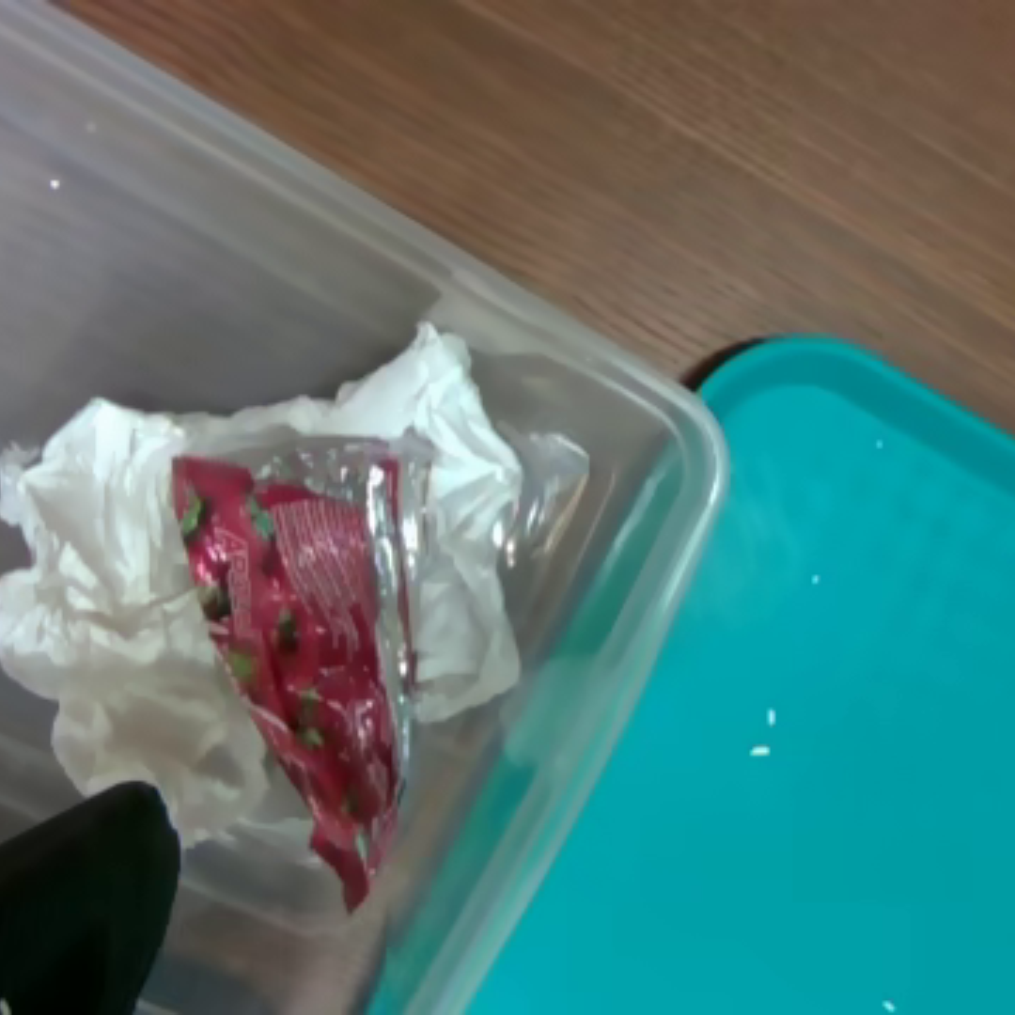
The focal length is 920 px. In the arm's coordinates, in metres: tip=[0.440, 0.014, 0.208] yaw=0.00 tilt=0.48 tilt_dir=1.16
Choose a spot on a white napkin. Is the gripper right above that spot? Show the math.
White napkin: pixel (94, 630)
Going straight down, the gripper lands at: (487, 611)
Offset right in the image ≈ -0.106 m
Offset up in the image ≈ -0.004 m
Image right, in the arm's axes = (cos(yaw), sin(yaw)) = (cos(0.00), sin(0.00)) = (1.000, 0.000)
Image up, in the arm's axes = (-sin(yaw), cos(yaw)) = (0.000, 1.000)
Move = offset right · image right + offset up · image up = -0.106 · (1.000, 0.000) + (-0.004) · (0.000, 1.000) = (-0.106, -0.004) m
New position = tip + move = (0.440, 0.014) + (-0.106, -0.004) = (0.334, 0.010) m
Length of the move = √((-0.106)² + (-0.004)²) = 0.106 m
Lined up (within 0.02 m)? 0.106 ≥ 0.02, so no
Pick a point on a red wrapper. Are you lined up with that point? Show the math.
Red wrapper: pixel (294, 517)
Going straight down, the gripper lands at: (487, 611)
Offset right in the image ≈ -0.052 m
Offset up in the image ≈ 0.027 m
Image right, in the arm's axes = (cos(yaw), sin(yaw)) = (cos(0.00), sin(0.00)) = (1.000, 0.000)
Image up, in the arm's axes = (-sin(yaw), cos(yaw)) = (0.000, 1.000)
Move = offset right · image right + offset up · image up = -0.052 · (1.000, 0.000) + 0.027 · (0.000, 1.000) = (-0.052, 0.027) m
New position = tip + move = (0.440, 0.014) + (-0.052, 0.027) = (0.388, 0.041) m
Length of the move = √((-0.052)² + 0.027²) = 0.059 m
Lined up (within 0.02 m)? 0.059 ≥ 0.02, so no
